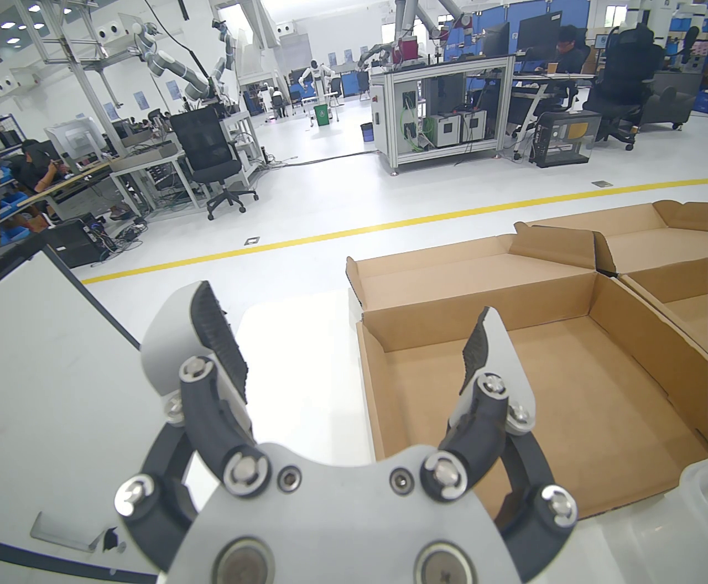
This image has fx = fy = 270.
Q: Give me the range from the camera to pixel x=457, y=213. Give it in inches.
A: 81.7
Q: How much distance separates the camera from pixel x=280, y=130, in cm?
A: 571.4
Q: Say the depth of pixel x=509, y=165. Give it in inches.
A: 101.7
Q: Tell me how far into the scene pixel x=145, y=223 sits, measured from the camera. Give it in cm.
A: 327.5
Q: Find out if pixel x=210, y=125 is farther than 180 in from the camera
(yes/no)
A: no
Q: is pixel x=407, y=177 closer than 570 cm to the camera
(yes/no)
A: yes
